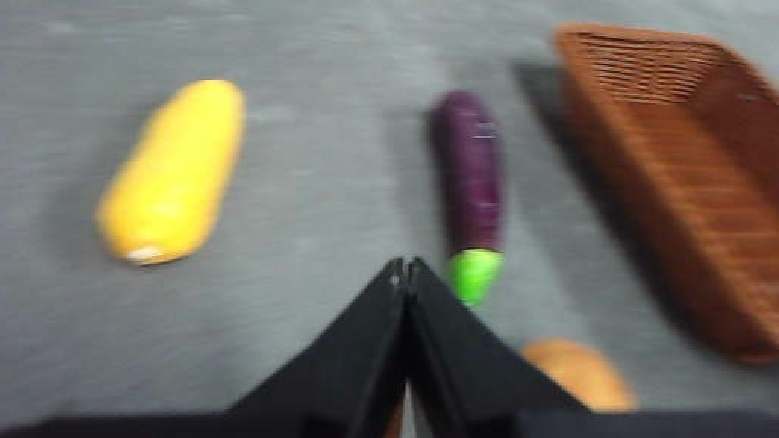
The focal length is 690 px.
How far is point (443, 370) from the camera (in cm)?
8.8
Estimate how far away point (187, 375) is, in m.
0.302
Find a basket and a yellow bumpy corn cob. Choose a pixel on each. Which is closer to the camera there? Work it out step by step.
Basket: at (755, 215), depth ≈ 52.7 cm
Yellow bumpy corn cob: at (159, 205), depth ≈ 32.3 cm
Comparison: 32.3 < 52.7
Answer: yellow bumpy corn cob
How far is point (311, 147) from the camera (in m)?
0.438
